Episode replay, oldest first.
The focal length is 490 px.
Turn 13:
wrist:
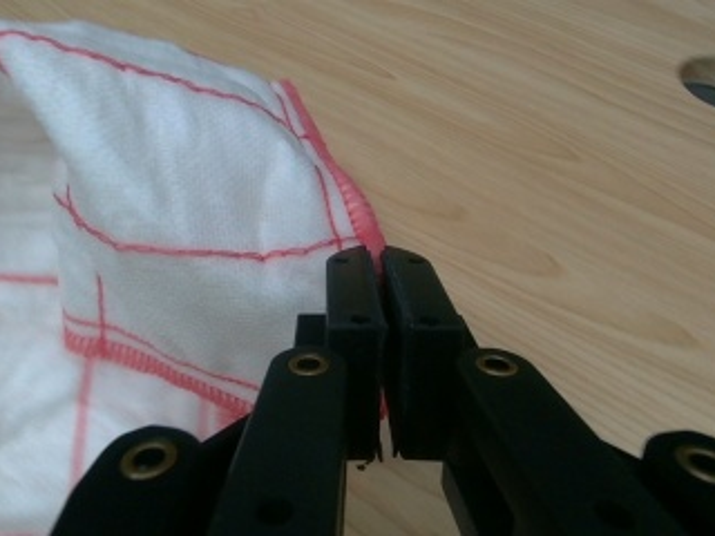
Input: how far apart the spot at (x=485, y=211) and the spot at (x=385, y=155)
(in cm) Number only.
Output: 5.2
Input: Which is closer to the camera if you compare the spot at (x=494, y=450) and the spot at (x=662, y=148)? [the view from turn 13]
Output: spot at (x=494, y=450)
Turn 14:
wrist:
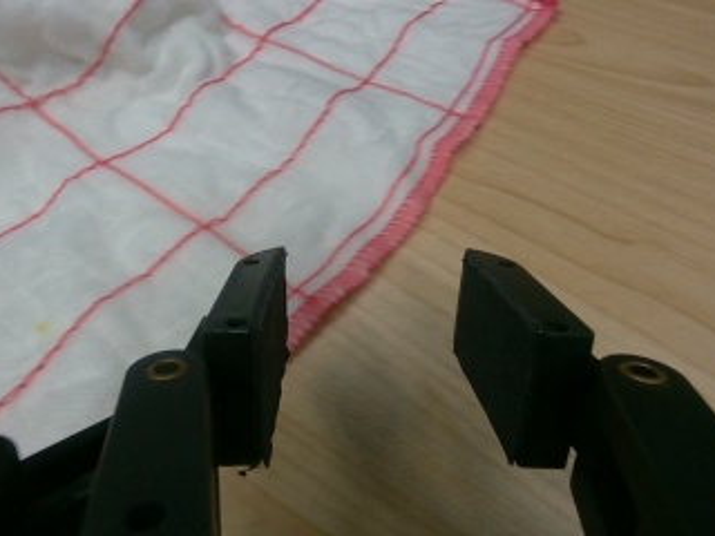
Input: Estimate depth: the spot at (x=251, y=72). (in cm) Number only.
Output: 19.2
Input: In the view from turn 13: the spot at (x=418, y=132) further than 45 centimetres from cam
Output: No
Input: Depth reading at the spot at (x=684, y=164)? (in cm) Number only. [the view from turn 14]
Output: 17.4
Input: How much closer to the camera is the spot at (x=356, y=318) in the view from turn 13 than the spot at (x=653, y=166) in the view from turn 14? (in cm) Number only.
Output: 9.1
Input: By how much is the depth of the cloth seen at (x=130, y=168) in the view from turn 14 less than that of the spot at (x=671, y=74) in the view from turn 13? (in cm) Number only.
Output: 10.6
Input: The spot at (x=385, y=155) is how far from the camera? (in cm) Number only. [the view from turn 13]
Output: 22.2
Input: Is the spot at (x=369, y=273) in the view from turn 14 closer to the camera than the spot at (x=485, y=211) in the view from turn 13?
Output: Yes
